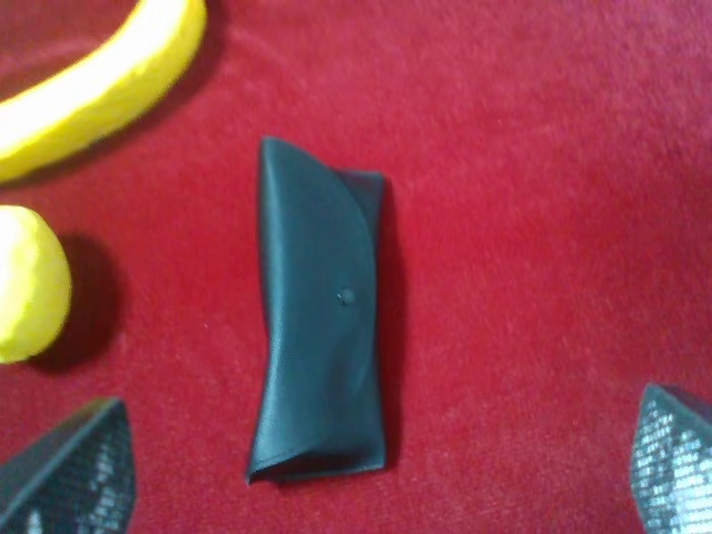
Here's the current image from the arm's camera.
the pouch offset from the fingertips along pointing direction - 200 mm.
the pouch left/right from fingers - Left 19 mm.
